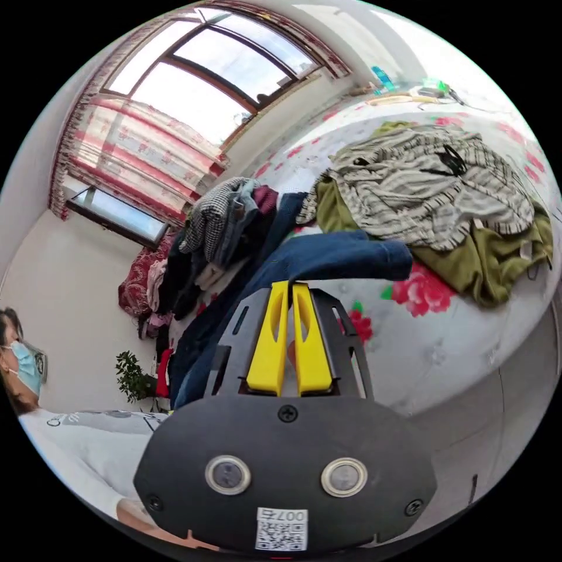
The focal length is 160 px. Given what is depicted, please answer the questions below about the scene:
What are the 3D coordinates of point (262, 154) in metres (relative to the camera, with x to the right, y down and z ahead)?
(-0.176, -1.176, 1.180)

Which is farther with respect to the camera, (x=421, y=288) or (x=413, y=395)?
(x=421, y=288)

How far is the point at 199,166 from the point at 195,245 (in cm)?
115.2

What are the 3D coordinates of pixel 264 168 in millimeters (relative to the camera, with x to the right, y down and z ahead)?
(-136, -893, 1053)

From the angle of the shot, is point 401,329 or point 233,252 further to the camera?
point 233,252

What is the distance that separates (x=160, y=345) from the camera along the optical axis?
107.1cm

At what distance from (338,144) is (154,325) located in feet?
5.861

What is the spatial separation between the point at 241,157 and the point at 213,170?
27.5 centimetres

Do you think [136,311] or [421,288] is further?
[136,311]

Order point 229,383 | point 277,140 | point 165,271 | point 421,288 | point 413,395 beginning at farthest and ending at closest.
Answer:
1. point 277,140
2. point 165,271
3. point 421,288
4. point 413,395
5. point 229,383

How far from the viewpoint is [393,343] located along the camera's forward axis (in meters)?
0.211

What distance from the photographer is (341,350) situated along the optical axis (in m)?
0.070

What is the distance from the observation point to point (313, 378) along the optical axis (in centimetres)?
6.0

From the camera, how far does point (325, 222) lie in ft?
1.306

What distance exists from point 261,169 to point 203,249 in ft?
2.982

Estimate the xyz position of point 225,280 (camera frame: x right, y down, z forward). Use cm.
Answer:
(-24.9, -2.8, 69.8)

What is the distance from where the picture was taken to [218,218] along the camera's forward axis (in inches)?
17.05

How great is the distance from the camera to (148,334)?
4.081 ft

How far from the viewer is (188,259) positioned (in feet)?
2.058

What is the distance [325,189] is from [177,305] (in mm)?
1002

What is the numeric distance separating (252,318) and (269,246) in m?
0.433

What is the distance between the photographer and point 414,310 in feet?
0.680

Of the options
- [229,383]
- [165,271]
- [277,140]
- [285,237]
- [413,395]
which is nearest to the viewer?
[229,383]
